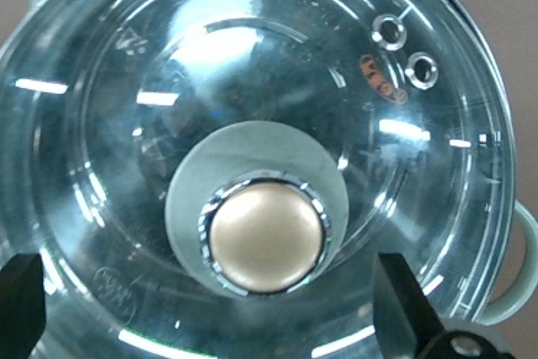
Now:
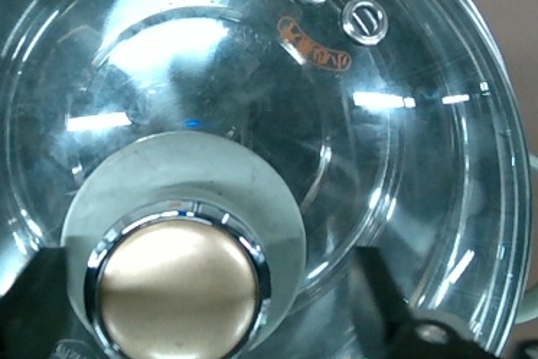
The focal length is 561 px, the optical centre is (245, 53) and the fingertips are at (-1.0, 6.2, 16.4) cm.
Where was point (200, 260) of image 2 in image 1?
[286, 214]
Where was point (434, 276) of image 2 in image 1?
[422, 272]
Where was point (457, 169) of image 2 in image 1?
[454, 195]
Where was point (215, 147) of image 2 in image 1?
[299, 139]
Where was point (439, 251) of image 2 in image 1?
[427, 252]
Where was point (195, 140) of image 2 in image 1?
[286, 131]
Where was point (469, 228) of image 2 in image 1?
[455, 243]
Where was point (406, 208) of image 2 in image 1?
[404, 213]
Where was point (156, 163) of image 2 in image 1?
[255, 141]
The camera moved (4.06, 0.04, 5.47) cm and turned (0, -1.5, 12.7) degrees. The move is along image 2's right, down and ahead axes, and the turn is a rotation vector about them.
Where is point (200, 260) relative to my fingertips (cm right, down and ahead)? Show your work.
Match in image 1: (286, 214)
Lens distortion: small
With the camera's turn undone = (286, 214) rotated by (0, 1.5, -12.7) degrees = (335, 200)
Disparity in x = 335 - 200 = 135 px
Pixels from centre = 335 - 245 = 90 px
Depth = (focal length * move right - pixels from centre * move ahead) / disparity = (561 * 4.06 - 90 * 5.47) / 135 = (2277.66 - 492.3) / 135 = 1785.36 / 135 = 13.2 cm
Right of the camera = (x - centre x) * depth / focal length = (200 - 245) * 13.2 / 561 = -1.1 cm
Down from the camera = (y - centre y) * depth / focal length = (260 - 53) * 13.2 / 561 = 4.9 cm
Offset = (right, down, depth) - fingertips = (-1.1, 4.9, 13.2) - (-1.0, 6.2, 16.4) = (-0.1, -1.3, -3.2) cm
Between the fingers? maybe
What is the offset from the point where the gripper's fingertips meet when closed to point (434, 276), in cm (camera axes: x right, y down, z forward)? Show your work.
Match in image 1: (422, 272)
Lens distortion: small
With the camera's turn undone = (422, 272) rotated by (0, 1.5, -12.7) degrees = (483, 228)
Disparity in x = 483 - 434 = 49 px
Pixels from centre = 483 - 245 = 238 px
Depth = (focal length * move right - pixels from centre * move ahead) / disparity = (561 * 4.06 - 238 * 5.47) / 49 = (2277.66 - 1301.86) / 49 = 975.8 / 49 = 19.9 cm
Right of the camera = (x - centre x) * depth / focal length = (434 - 245) * 19.9 / 561 = 6.7 cm
Down from the camera = (y - centre y) * depth / focal length = (276 - 53) * 19.9 / 561 = 7.9 cm
Offset = (right, down, depth) - fingertips = (6.7, 7.9, 19.9) - (-1.0, 6.2, 16.4) = (7.7, 1.7, 3.5) cm
Between the fingers? no
